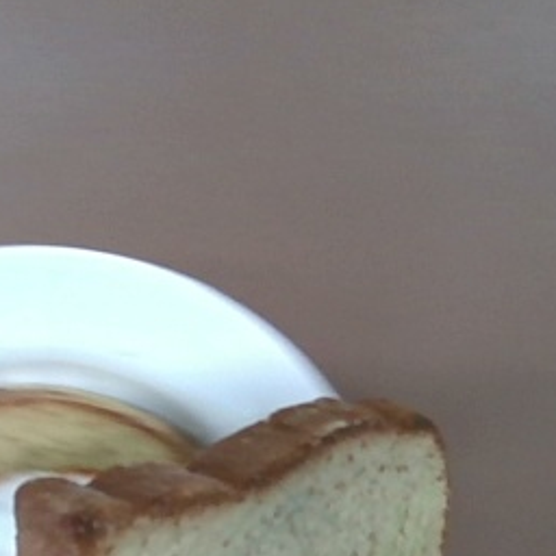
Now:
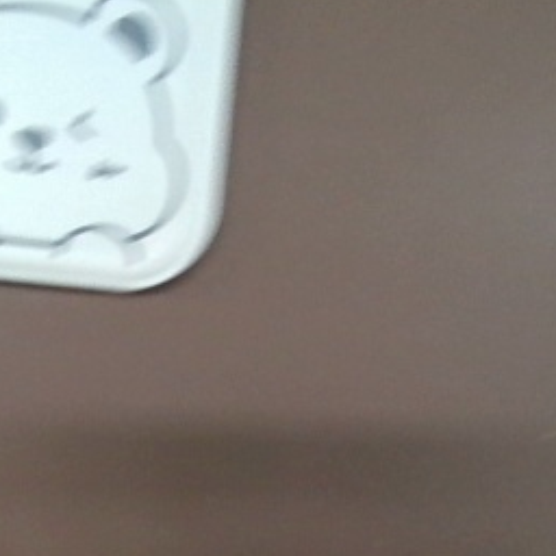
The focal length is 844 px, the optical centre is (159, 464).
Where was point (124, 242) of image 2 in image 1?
out of view
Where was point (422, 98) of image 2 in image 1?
out of view
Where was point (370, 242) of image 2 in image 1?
out of view
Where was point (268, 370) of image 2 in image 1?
out of view
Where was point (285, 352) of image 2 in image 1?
out of view
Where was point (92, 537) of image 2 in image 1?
[367, 152]
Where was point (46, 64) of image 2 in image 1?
out of view
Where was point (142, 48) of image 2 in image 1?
out of view
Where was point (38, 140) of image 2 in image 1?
out of view
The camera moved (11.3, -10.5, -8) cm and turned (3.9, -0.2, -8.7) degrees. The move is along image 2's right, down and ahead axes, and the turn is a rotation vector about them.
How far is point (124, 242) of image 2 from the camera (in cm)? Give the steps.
Match in image 1: out of view, so can't triangulate
Estimated depth ≈ 33.5 cm
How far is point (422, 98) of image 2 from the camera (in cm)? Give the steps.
Match in image 1: out of view, so can't triangulate
Estimated depth ≈ 34.1 cm
